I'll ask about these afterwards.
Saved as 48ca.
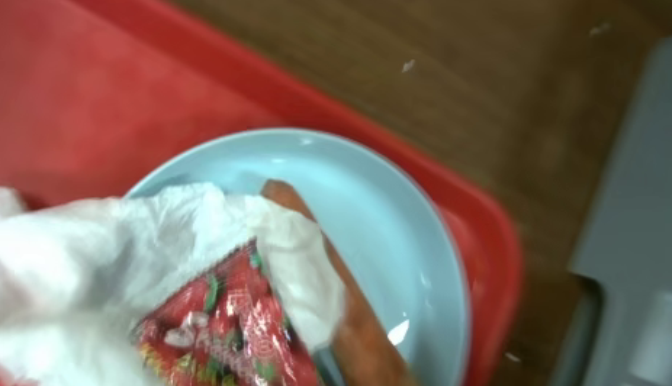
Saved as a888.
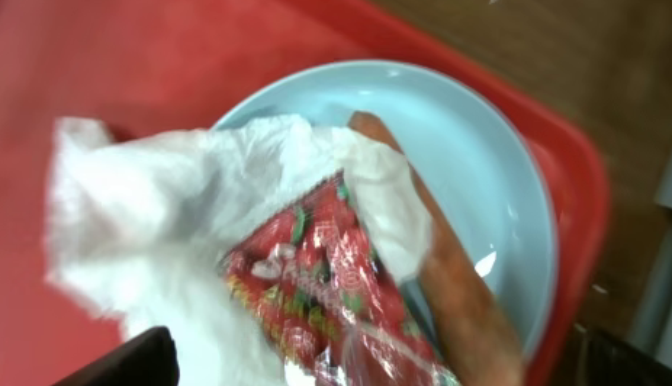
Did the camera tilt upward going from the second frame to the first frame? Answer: yes
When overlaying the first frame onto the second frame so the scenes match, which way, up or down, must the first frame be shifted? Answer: up
